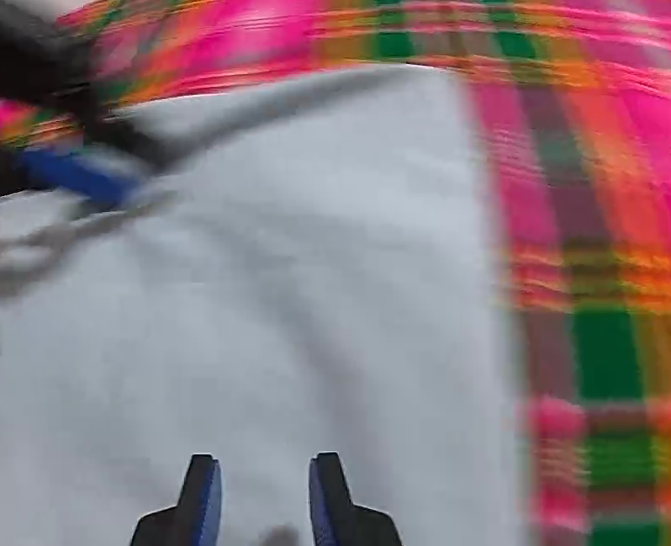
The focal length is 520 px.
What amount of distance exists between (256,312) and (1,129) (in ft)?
1.085

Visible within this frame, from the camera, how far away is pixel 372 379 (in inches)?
6.82

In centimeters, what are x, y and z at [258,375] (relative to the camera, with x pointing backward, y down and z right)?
(-18.0, 3.7, -2.7)

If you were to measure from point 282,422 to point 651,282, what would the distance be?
15.6cm

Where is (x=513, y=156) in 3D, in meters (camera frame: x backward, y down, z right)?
(-0.231, -0.056, 0.085)

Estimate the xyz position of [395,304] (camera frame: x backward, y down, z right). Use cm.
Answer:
(-18.6, 1.1, 2.2)

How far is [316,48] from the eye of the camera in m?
0.315

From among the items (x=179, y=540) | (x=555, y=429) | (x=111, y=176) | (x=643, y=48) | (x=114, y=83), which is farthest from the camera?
(x=114, y=83)

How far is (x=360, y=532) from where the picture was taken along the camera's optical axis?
8.9cm

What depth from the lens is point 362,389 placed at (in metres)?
0.172

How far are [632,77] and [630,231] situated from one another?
0.126 metres

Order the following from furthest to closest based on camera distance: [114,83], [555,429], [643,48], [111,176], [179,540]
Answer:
[114,83] → [643,48] → [111,176] → [555,429] → [179,540]

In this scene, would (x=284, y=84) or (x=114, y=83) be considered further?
(x=114, y=83)

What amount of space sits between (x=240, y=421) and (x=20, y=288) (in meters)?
0.141

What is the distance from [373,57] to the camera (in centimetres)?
29.6

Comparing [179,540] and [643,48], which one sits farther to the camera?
[643,48]

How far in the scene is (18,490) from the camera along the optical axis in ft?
0.535

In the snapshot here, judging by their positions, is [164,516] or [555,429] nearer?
[164,516]

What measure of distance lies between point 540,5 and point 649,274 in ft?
0.756

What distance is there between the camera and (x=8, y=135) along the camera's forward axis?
34.9cm

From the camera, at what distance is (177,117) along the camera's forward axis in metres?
0.262

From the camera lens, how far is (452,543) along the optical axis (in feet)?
0.450

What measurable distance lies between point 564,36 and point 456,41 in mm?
74
